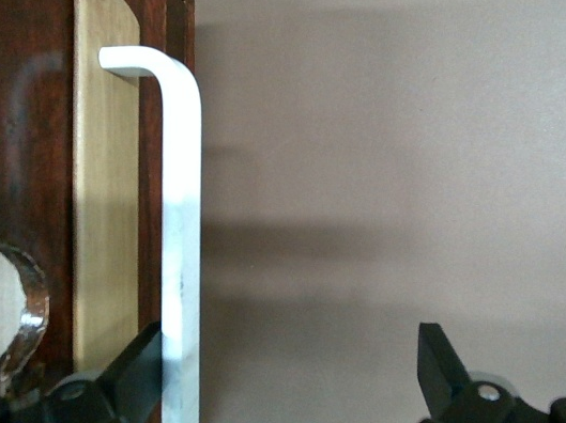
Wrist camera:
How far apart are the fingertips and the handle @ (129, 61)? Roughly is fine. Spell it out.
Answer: Twelve centimetres
